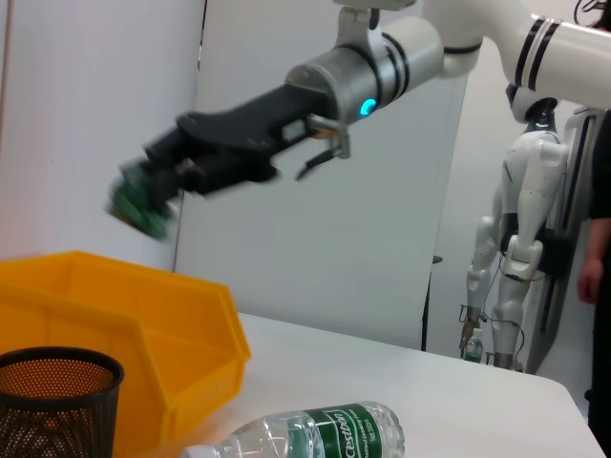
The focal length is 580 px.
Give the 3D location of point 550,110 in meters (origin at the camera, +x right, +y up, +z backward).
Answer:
(0.851, 0.412, -1.990)

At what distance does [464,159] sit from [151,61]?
82.89 inches

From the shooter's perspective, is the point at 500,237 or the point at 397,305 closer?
the point at 397,305

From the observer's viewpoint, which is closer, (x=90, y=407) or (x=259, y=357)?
(x=90, y=407)

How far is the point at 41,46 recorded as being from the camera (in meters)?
0.55

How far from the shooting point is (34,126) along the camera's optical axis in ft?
1.84

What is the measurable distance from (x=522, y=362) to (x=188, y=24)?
64.20 inches

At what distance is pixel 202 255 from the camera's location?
913mm

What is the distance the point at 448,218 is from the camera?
2.66 metres

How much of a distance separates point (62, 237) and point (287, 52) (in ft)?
1.38

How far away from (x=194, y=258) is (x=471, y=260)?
1986mm

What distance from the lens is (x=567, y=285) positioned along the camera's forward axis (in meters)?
1.92

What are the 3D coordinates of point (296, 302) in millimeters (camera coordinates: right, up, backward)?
(-4, -110, -893)

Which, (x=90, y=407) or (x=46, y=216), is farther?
(x=46, y=216)

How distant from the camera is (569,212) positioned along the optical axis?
1921mm

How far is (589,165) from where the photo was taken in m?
1.89

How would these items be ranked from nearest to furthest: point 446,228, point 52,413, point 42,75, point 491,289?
1. point 52,413
2. point 42,75
3. point 491,289
4. point 446,228

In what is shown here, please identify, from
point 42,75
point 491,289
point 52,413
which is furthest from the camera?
point 491,289

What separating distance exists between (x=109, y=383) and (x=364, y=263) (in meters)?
0.53

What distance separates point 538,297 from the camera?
1931 mm

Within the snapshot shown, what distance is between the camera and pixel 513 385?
2.463ft

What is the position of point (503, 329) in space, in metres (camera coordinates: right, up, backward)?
(0.644, -0.310, -1.845)

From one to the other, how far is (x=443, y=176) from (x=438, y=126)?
0.07 meters
